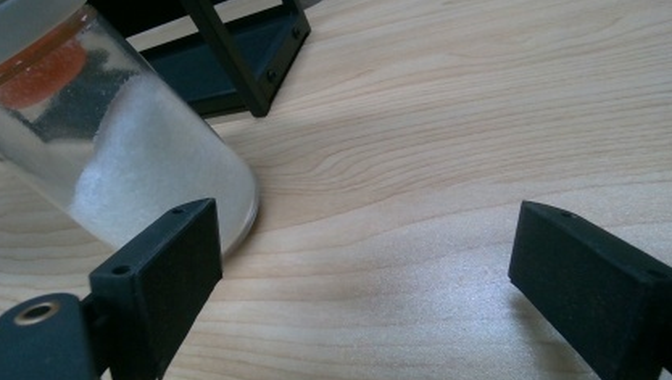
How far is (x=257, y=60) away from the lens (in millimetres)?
325

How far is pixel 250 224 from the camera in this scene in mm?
211

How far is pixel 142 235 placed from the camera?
7.7 cm

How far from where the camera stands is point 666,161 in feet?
0.517

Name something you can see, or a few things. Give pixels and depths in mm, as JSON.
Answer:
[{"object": "white-filled jar", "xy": [121, 148], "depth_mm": 154}]

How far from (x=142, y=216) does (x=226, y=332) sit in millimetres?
72

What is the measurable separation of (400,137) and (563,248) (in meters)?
0.152

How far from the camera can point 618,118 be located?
0.180 metres

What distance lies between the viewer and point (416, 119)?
0.760 feet

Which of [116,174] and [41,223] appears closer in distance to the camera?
[116,174]

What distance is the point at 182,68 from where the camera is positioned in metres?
0.371

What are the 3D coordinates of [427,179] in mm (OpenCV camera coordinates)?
(52, -6, 198)

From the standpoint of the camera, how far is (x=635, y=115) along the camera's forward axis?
17.8 centimetres

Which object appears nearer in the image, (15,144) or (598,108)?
(15,144)

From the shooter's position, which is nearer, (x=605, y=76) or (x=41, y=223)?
(x=605, y=76)

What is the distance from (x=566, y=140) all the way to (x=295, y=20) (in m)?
0.270

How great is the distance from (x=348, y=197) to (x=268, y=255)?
58 millimetres

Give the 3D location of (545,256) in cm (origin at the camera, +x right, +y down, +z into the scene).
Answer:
(5.4, 1.7, 8.9)
